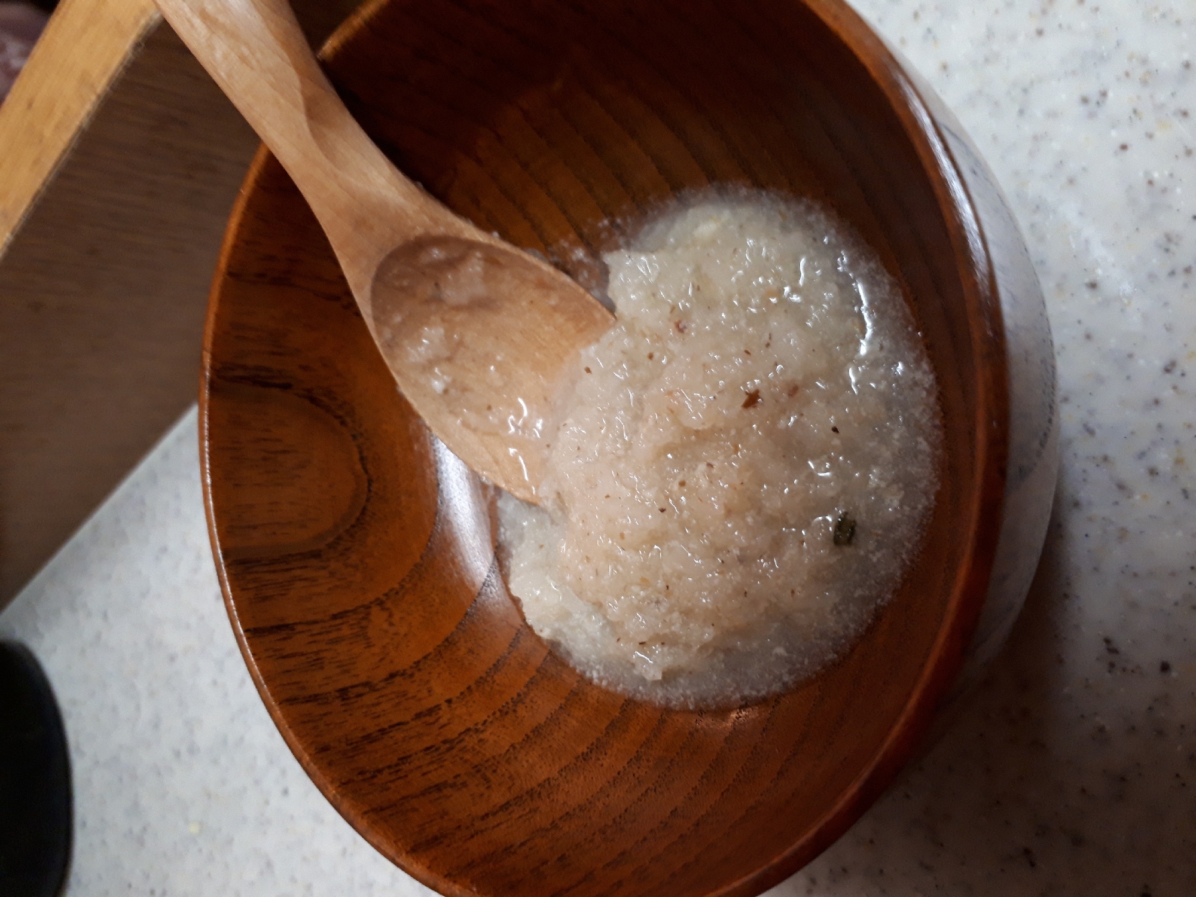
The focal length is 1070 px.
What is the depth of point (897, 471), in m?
0.151
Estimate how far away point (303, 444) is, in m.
0.181
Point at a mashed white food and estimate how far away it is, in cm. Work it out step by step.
Pixel: (732, 459)
Edge pixels: (638, 696), (825, 215)
Span in pixels = √((825 − 638)² + (696 − 215)²) = 516 px
Actual span ≈ 7.6 cm
Depth = focal length × actual span ÷ span in pixels = 1070 × 7.6 ÷ 516 = 15.8 cm
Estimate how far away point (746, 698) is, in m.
0.166
